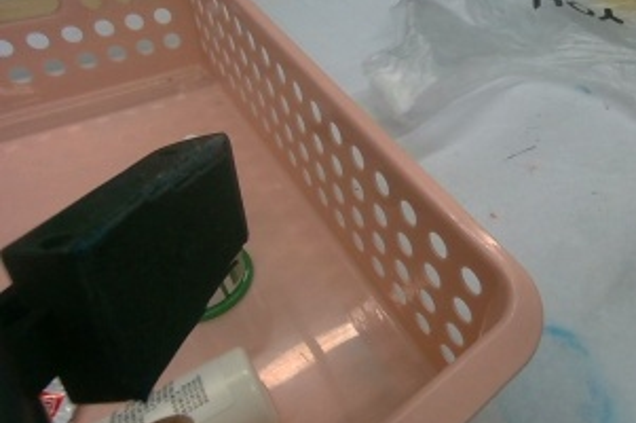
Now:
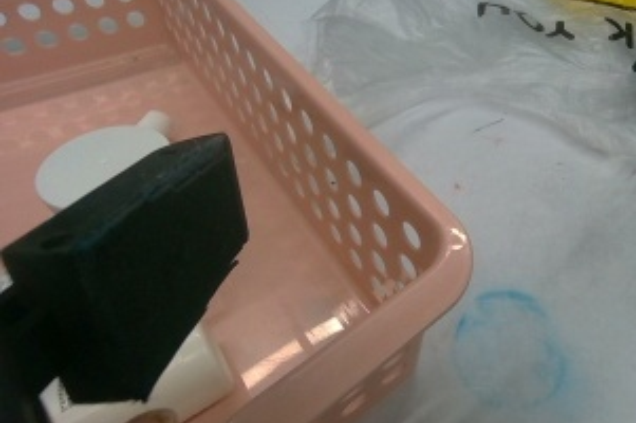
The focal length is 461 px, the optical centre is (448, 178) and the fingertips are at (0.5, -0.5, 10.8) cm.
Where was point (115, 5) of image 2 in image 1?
[153, 27]
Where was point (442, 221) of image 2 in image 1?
[506, 269]
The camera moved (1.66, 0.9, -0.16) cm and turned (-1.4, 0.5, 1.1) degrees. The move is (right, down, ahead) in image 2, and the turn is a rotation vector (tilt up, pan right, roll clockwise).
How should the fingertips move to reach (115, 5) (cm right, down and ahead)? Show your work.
In image 1: (153, 27)
Lens distortion: small
Without the rotation = (153, 27) rotated by (1.4, -0.5, -1.1) degrees = (142, 19)
Shift in x = 142 − 115 = 27 px
Pixels from centre = 142 − 448 = -306 px
Depth = (focal length × move right − pixels from centre × move ahead) ÷ shift = (461 × 1.66 − (-306) × (-0.16)) ÷ 27 = (765.26 − 48.96) ÷ 27 = 716.3 ÷ 27 = 26.5 cm
Right of the camera ≈ -19.4 cm
Down from the camera ≈ -10.1 cm
From the fingertips = (right, down, depth) − fingertips = (-19.4, -10.1, 26.5) − (0.5, -0.5, 10.8) = (-19.9, -9.6, 15.7) cm
Between the fingers? no
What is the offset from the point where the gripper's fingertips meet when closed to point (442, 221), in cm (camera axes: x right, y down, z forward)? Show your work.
In image 1: (506, 269)
Lens distortion: small
Without the rotation = (506, 269) rotated by (1.4, -0.5, -1.1) degrees = (503, 256)
Shift in x = 503 − 442 = 61 px
Pixels from centre = 503 − 448 = 55 px
Depth = (focal length × move right − pixels from centre × move ahead) ÷ shift = (461 × 1.66 − 55 × (-0.16)) ÷ 61 = (765.26 − (-8.8)) ÷ 61 = 774.06 ÷ 61 = 12.7 cm
Right of the camera = (x − centre x) × depth ÷ focal length = (442 − 448) × 12.7 ÷ 461 = -0.2 cm
Down from the camera = (y − centre y) × depth ÷ focal length = (221 − 178) × 12.7 ÷ 461 = 1.2 cm
From the fingertips = (right, down, depth) − fingertips = (-0.2, 1.2, 12.7) − (0.5, -0.5, 10.8) = (-0.7, 1.7, 1.9) cm
Between the fingers? no
